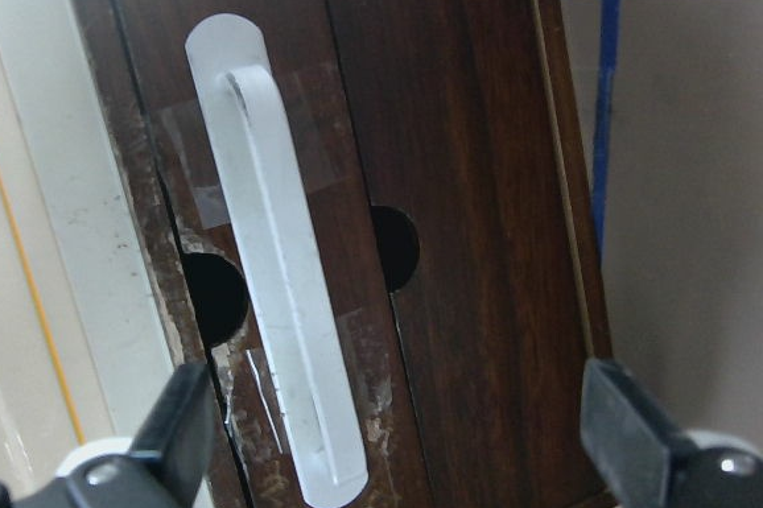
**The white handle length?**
I'd say 0.204 metres.

